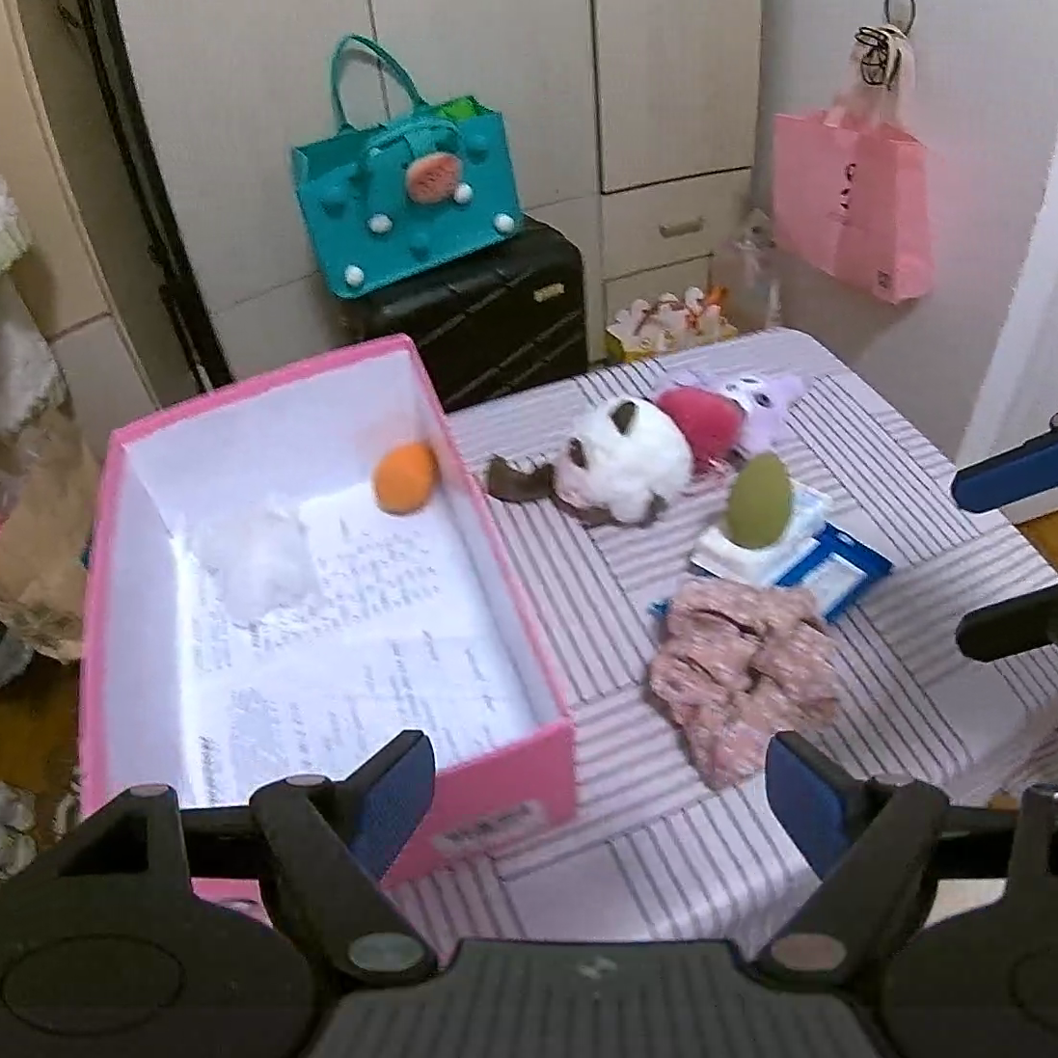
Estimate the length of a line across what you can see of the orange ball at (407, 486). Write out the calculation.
Actual span ≈ 4.5 cm
Endpoints: (398, 446), (414, 512)
Span in pixels = √((414 − 398)² + (512 − 446)²) = 68 px
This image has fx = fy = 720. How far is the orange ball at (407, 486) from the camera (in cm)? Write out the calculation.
Depth = focal length × actual span / span in pixels = 720 × 4.5 / 68 = 47.6 cm
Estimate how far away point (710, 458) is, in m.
0.466
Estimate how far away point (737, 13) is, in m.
0.975
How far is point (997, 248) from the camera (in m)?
0.818
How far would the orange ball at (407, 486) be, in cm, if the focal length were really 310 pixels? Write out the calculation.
Depth = focal length × actual span / span in pixels = 310 × 4.5 / 68 = 20.5 cm
